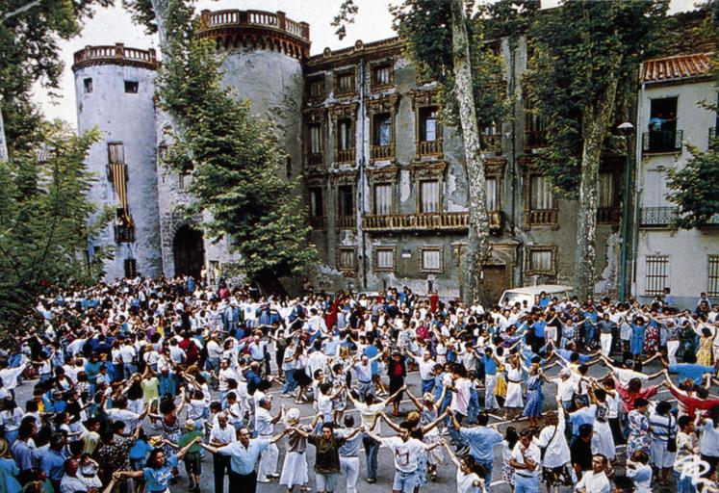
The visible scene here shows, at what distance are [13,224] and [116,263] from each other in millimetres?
28880

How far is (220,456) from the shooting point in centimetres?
809

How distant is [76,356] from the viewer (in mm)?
12031

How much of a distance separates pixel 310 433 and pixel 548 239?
67.4ft

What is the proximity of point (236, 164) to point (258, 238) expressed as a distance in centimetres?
367

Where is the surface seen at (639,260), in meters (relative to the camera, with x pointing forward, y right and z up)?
(22.98, 12.36, -0.62)

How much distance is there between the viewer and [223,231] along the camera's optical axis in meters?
24.4

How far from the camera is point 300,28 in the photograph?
32.3 metres

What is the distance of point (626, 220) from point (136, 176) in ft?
99.8

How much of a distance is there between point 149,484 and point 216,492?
62.6 inches

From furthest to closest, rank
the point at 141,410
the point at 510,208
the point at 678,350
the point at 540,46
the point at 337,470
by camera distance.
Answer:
the point at 510,208 → the point at 540,46 → the point at 678,350 → the point at 141,410 → the point at 337,470

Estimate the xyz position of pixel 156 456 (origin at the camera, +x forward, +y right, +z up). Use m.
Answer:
(6.93, -2.70, -2.80)

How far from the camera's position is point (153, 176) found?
1449 inches

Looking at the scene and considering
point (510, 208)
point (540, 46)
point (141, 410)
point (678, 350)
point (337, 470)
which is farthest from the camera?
point (510, 208)

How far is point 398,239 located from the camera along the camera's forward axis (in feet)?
98.3

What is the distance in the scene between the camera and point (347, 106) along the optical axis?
102 ft

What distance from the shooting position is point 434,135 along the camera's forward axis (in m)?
29.0

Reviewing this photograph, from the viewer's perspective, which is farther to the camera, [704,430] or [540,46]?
[540,46]

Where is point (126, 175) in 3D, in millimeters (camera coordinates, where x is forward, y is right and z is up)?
(35594, -15912, 4833)

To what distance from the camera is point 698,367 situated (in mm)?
9828

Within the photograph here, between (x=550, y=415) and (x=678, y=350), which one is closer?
(x=550, y=415)

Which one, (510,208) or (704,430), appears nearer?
(704,430)

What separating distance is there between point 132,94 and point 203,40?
529 inches
